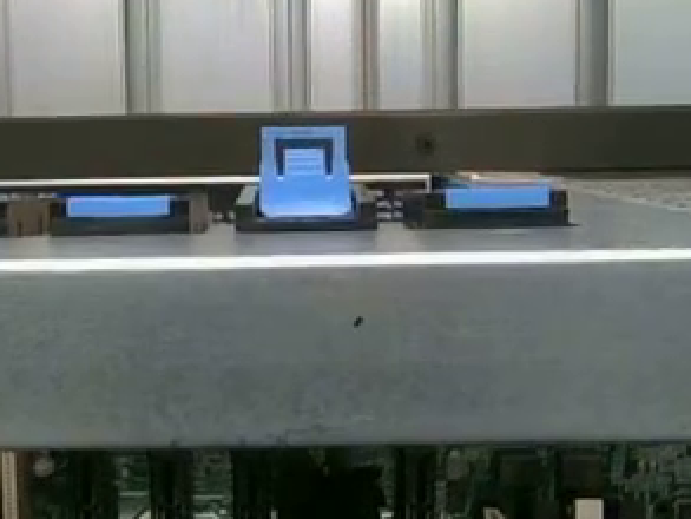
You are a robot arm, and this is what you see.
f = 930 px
What's the as-the-crow-flies distance from point (130, 286) to point (293, 3)? [cm] Leave out the unit. Answer: 17.8
Point (130, 286) — depth? [cm] Leave out the unit. Answer: 7.9
Checking: how far is point (267, 392) from point (531, 194)? [cm] Leave out the unit. Answer: 3.9
Q: distance between point (595, 248) and point (630, 237)? [cm] Leave out the unit. Answer: 1.0
If I'm looking through this camera, how far away is point (53, 34)? [cm] Leave out the unit. Answer: 23.7
Which has the larger depth value, point (595, 248) or point (293, 3)? Answer: point (293, 3)
Depth estimate for point (630, 237), please. [cm] Leave out the unit. Answer: 9.1
